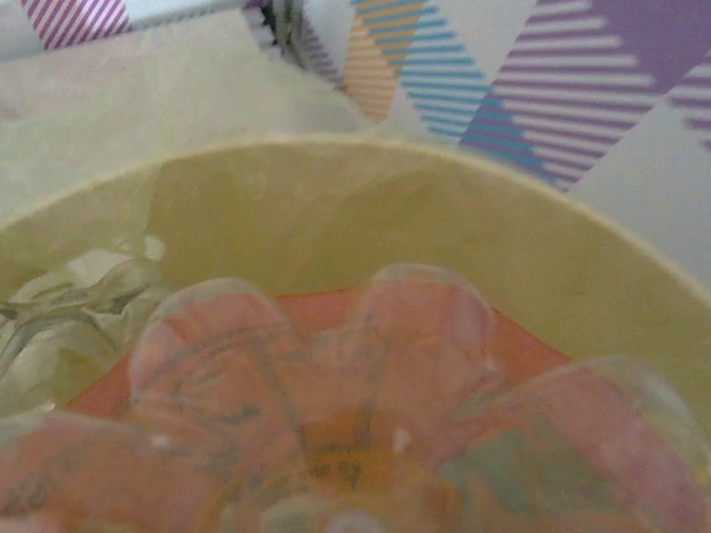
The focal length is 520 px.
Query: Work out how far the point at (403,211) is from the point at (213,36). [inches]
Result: 18.0 in
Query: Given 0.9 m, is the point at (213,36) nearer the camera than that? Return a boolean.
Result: true
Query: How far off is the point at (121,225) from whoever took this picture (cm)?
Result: 13.2 cm
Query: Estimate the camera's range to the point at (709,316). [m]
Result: 0.142 m
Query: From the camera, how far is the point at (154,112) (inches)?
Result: 5.0 in
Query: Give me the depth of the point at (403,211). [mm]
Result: 163 mm
